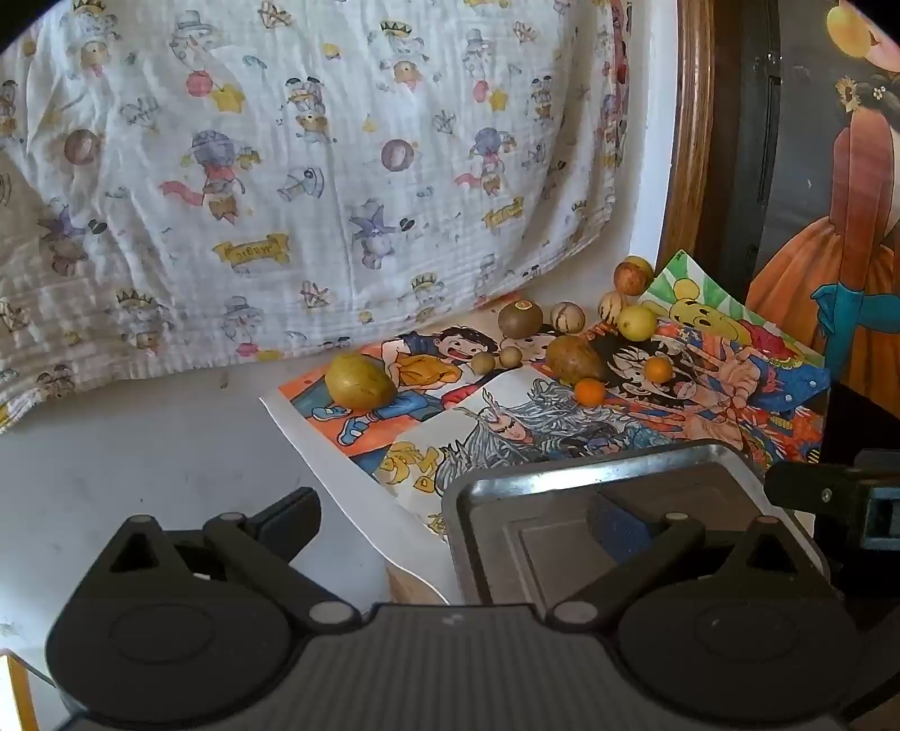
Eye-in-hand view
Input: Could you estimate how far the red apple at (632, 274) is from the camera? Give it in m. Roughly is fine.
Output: 0.71m
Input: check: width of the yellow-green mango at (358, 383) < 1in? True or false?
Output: False
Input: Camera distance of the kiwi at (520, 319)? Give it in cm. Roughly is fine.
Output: 54cm
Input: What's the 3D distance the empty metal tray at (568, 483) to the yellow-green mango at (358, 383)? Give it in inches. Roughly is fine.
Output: 8in
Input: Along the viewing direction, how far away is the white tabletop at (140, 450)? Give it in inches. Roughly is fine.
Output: 14in
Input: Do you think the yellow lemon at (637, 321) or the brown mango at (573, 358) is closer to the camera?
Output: The brown mango
